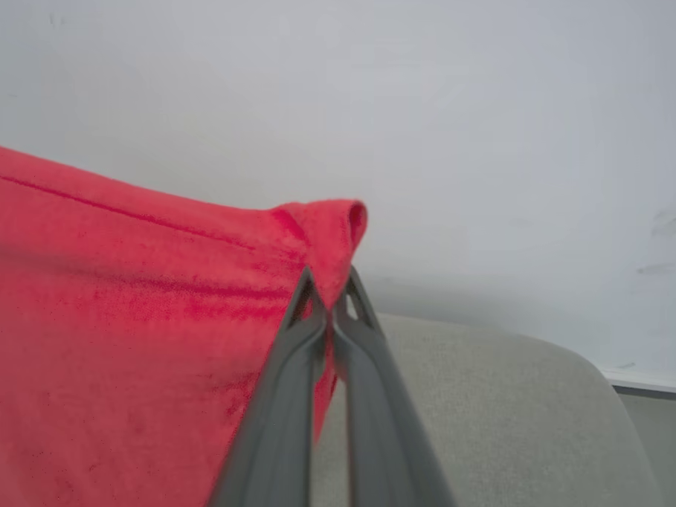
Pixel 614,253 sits 19.9 in from the camera.
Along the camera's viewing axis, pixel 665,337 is 24.7 in out.
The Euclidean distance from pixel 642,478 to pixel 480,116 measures 15.4 in.
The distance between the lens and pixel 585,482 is 13.0 in.
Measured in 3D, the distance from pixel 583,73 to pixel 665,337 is 21.1 in.
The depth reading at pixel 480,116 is 15.2 in.
